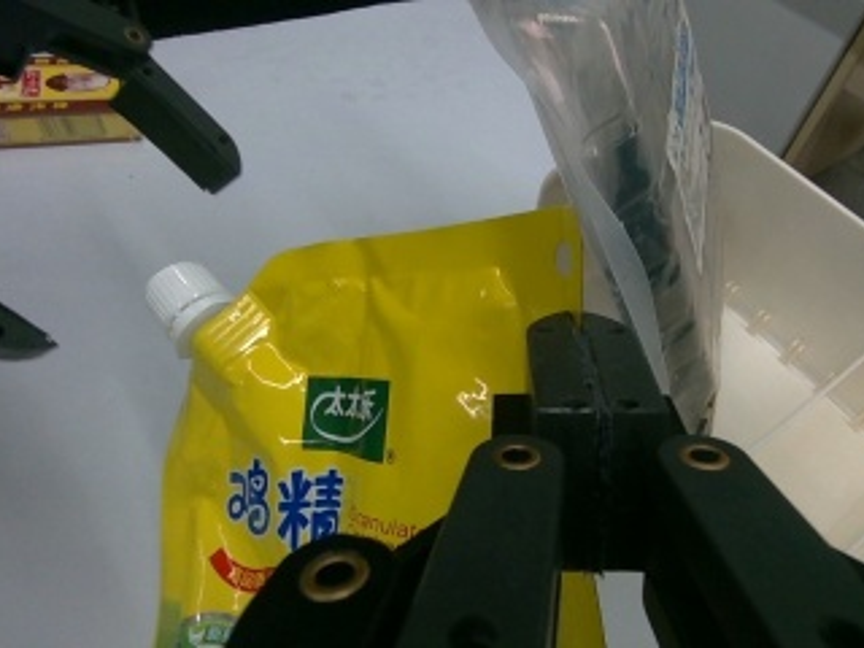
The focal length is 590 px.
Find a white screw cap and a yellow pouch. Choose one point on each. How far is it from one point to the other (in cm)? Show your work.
White screw cap: at (187, 295), depth ≈ 16.1 cm
Yellow pouch: at (357, 357), depth ≈ 15.5 cm
Offset across the image ≈ 5.2 cm
Depth offset = 16.1 - 15.5 = 0.6 cm
Distance = √(offset across the image² + depth offset²) = √(5.2² + 0.6²) = 5.2 cm
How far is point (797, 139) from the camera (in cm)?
137.1
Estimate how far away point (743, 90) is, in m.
1.41
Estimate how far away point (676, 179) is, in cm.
18.6
